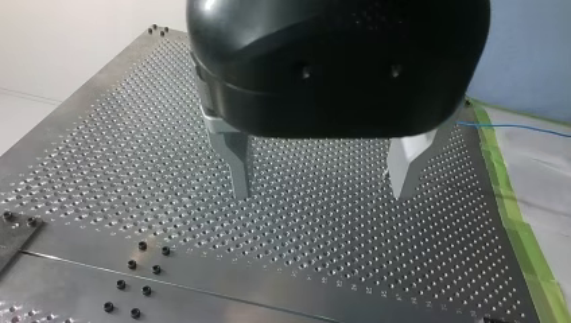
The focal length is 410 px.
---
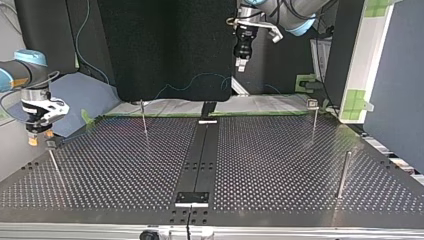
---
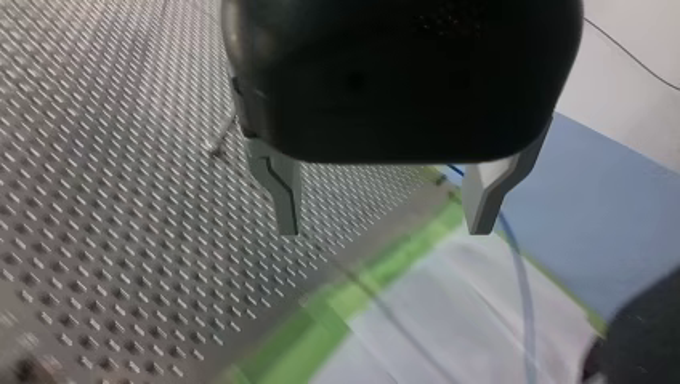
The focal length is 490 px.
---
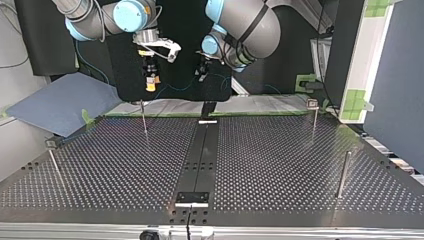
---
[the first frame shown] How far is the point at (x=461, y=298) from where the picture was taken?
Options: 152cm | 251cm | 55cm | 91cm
55cm
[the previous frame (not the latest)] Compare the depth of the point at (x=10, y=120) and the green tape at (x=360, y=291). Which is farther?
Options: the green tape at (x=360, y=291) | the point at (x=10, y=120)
the green tape at (x=360, y=291)
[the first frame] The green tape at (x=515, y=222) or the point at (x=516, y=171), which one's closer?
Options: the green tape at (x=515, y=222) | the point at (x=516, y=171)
the green tape at (x=515, y=222)
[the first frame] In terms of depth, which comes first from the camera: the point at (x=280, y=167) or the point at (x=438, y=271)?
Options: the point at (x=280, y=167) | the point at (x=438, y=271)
the point at (x=438, y=271)
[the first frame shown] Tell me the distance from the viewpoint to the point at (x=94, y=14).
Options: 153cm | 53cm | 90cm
153cm
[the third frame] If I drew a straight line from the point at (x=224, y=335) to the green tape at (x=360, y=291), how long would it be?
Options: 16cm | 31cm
16cm
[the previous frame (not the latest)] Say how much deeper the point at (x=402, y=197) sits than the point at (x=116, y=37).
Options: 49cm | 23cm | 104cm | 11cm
11cm
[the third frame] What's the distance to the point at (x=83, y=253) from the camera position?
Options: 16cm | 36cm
36cm
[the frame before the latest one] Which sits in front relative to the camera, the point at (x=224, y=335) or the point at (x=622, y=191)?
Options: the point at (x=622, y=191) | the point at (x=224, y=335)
the point at (x=224, y=335)
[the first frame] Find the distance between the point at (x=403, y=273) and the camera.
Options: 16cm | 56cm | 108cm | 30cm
56cm
